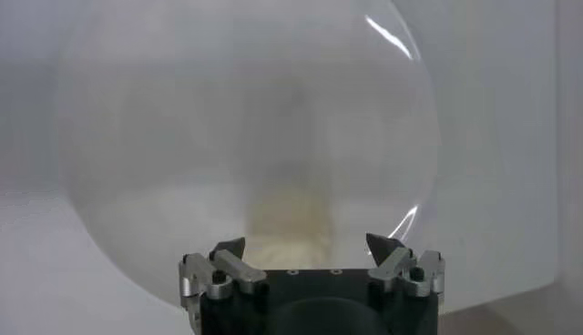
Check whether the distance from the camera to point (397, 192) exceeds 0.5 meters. no
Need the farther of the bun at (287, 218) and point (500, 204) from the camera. point (500, 204)
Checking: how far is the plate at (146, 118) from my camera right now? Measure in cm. 24.2 centimeters
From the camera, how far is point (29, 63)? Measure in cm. 22.3 centimeters
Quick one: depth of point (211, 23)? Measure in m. 0.247 meters
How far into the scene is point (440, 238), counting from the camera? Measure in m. 0.328 meters
